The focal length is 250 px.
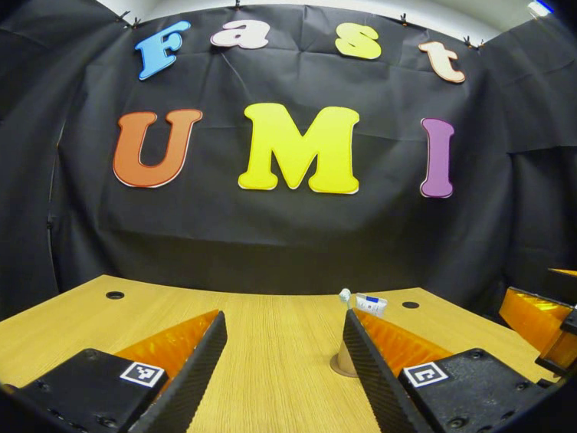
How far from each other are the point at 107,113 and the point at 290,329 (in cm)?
71.2

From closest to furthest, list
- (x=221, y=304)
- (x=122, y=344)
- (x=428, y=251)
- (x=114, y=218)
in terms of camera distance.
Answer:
1. (x=122, y=344)
2. (x=221, y=304)
3. (x=114, y=218)
4. (x=428, y=251)

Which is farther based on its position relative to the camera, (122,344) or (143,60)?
(143,60)

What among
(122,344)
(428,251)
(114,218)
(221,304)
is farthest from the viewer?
(428,251)

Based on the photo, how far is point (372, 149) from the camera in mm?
565

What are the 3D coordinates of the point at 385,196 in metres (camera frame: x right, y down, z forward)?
(0.238, -0.056, 0.566)

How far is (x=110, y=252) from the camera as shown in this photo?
493 mm

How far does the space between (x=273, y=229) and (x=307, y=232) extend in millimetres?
76

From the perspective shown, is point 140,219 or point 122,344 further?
point 140,219

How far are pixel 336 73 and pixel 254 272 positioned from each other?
626 mm

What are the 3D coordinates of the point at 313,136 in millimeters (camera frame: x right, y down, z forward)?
(59, -215, 548)

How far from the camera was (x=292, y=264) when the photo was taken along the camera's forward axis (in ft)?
1.807

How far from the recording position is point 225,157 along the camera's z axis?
0.530 meters

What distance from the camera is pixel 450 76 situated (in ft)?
1.883

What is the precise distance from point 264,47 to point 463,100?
665mm

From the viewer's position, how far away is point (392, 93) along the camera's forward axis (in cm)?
56.9

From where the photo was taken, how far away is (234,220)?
53.1 cm

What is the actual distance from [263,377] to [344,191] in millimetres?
462

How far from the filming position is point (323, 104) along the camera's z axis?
1.812 feet

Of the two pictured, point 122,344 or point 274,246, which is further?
point 274,246

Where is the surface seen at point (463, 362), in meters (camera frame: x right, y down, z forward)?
(0.061, 0.058, 0.054)

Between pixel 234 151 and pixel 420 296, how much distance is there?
578mm

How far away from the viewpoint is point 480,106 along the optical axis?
1.872 feet
